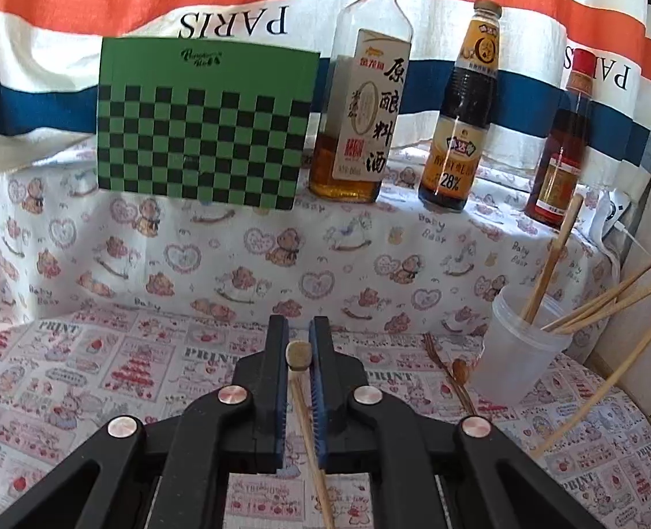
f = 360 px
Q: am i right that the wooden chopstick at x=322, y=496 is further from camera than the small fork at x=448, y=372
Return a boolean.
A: False
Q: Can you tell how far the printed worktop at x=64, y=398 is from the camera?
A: 22.1 centimeters
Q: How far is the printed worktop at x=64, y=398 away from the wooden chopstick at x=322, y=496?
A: 21.9 centimeters
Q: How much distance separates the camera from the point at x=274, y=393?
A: 8.0 centimeters
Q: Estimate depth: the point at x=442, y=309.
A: 40.6 centimeters
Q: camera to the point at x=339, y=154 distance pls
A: 30.7 centimeters
